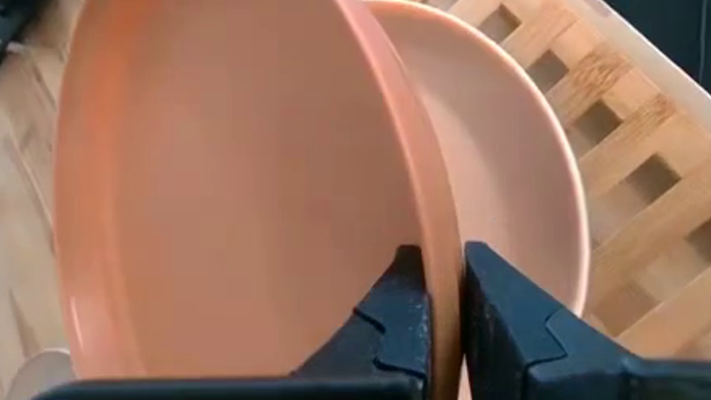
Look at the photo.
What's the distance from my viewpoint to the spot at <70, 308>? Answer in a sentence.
The z-distance from the camera to the spot at <70, 308> is 7.8 inches.

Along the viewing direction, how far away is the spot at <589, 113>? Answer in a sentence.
The camera's distance to the spot at <589, 113> comes out to 7.3 inches.

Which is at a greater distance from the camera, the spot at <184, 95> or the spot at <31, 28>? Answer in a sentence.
As for the spot at <184, 95> and the spot at <31, 28>, the farther away is the spot at <31, 28>.

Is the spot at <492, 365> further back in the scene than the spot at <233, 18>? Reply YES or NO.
NO

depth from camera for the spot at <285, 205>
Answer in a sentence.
The range from the camera to the spot at <285, 205> is 5.9 inches.

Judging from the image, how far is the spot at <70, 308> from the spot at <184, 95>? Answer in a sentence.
As the crow flies, the spot at <70, 308> to the spot at <184, 95> is 3.6 inches.

